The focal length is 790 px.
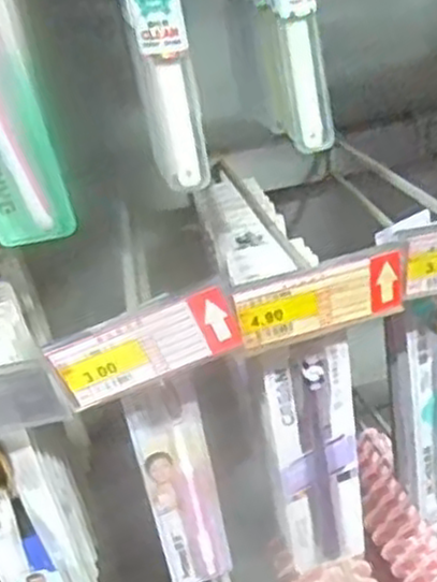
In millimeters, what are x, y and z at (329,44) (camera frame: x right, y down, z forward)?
(102, -219, 737)

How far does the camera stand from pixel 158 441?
52.7 centimetres

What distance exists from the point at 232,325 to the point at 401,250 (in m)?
0.101

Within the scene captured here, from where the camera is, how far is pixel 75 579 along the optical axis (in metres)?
0.534

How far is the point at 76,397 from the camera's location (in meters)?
0.434

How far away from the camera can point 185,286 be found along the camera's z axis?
761 millimetres

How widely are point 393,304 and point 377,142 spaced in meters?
0.351

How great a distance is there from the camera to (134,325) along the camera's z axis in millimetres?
417

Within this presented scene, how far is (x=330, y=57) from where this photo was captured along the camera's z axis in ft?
2.430

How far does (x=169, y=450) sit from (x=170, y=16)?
27.0 cm

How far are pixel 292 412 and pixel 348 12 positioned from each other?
400mm

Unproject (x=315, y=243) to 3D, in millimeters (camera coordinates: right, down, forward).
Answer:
(100, -47, 810)

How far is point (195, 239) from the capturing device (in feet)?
2.439

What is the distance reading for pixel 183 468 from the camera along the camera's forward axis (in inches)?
21.13

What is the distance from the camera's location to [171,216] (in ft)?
2.439

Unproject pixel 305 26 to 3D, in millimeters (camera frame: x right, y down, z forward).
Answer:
(52, -151, 475)
